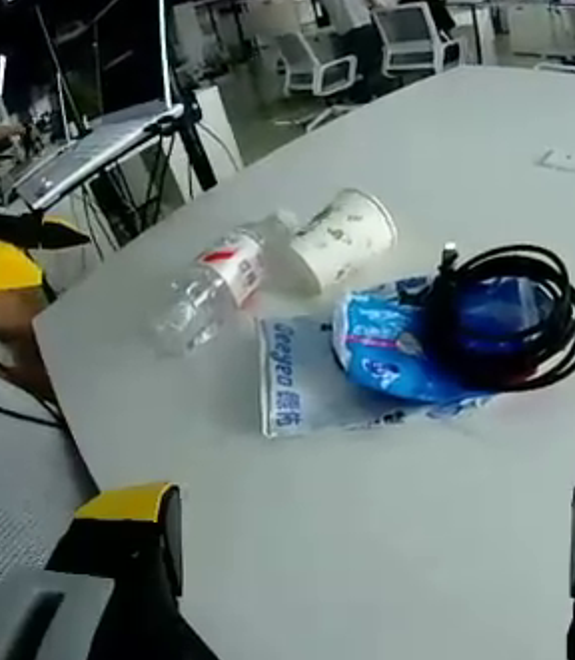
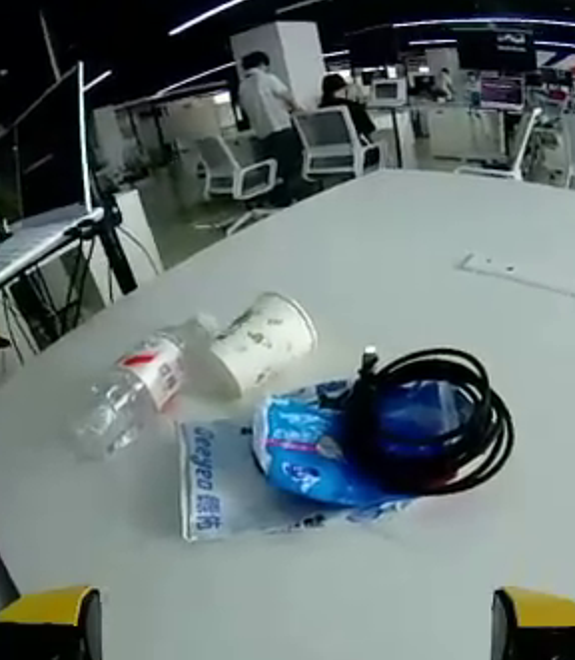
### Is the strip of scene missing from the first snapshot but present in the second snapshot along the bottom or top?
top

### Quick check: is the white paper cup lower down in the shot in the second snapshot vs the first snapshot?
yes

